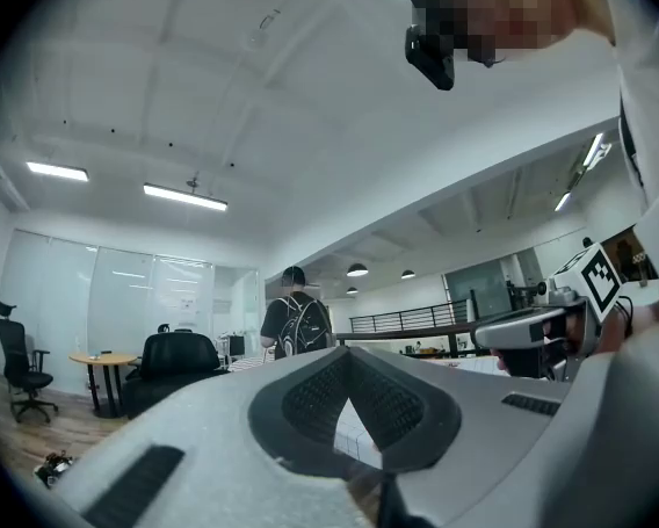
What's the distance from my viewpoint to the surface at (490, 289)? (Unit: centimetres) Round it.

467

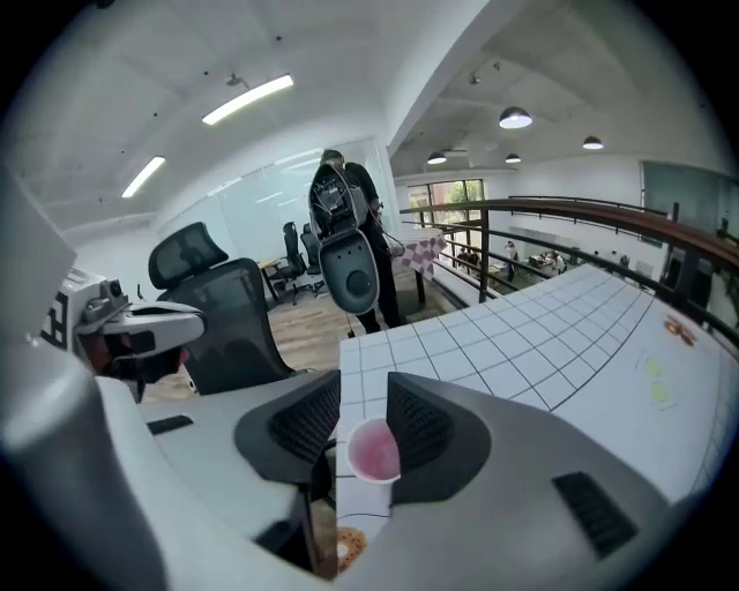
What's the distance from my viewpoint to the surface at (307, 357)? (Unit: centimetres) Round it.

158

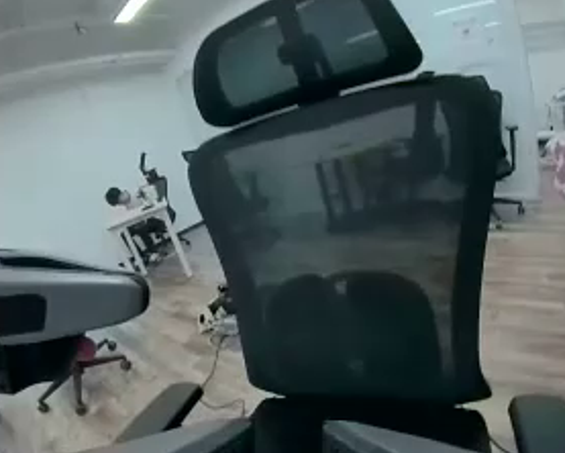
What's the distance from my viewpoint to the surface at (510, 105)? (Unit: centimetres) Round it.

226

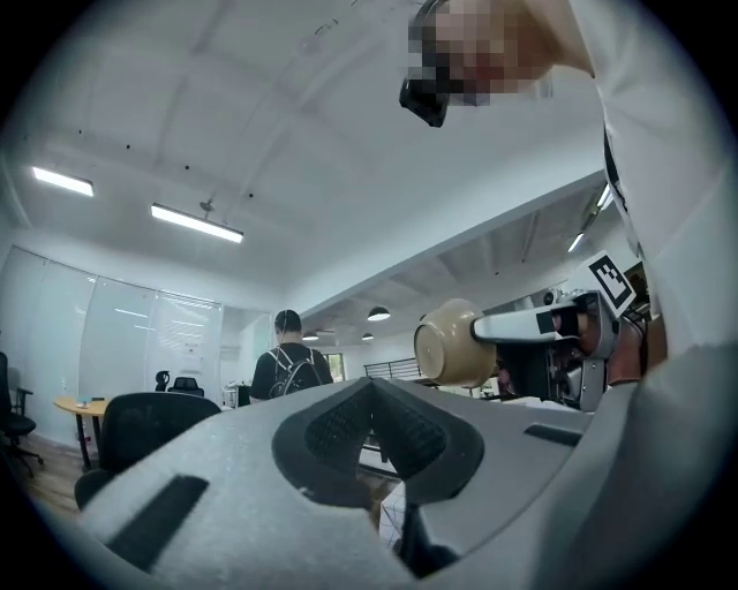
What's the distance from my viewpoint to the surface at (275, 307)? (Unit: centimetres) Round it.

314

